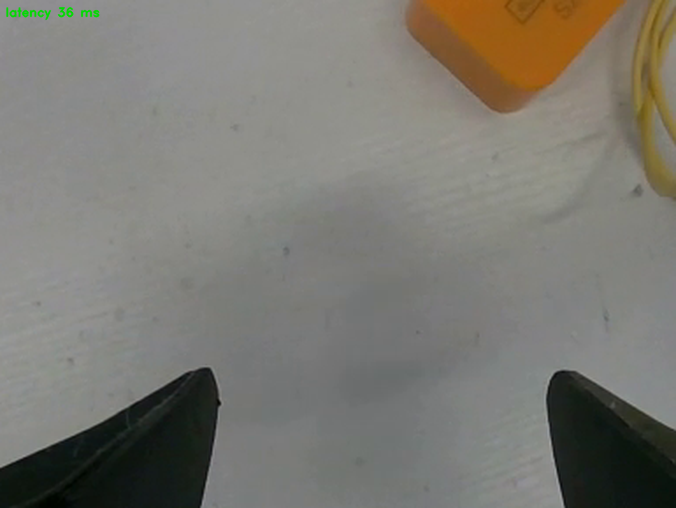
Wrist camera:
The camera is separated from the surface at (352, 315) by 224 mm.
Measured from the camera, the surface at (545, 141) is 222 mm away.
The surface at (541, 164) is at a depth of 222 mm.
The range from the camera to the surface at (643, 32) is 214 mm.
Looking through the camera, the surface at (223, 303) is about 225 mm away.
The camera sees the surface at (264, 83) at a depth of 224 mm.
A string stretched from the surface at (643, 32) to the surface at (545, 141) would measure 44 mm.
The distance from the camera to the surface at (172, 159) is 225 mm.
